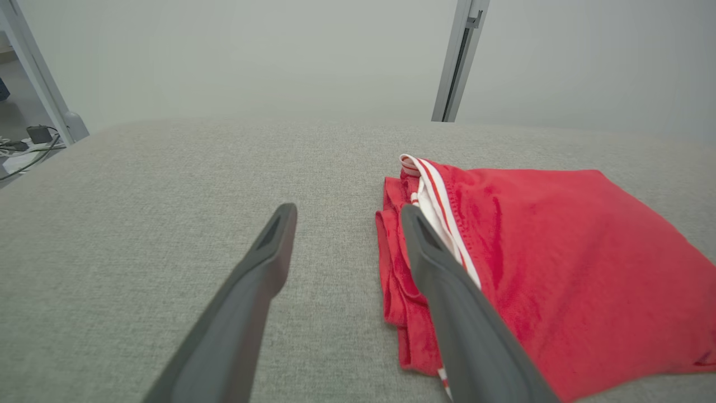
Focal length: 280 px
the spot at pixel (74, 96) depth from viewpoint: 71 cm
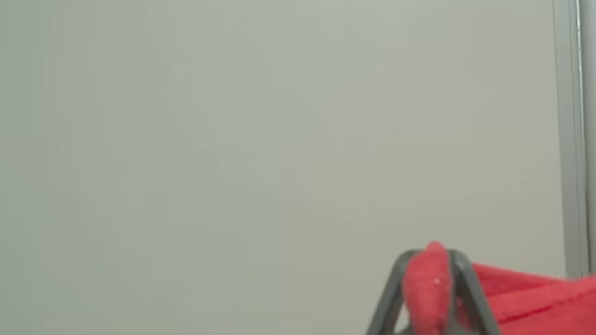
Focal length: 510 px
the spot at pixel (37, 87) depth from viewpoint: 53 cm
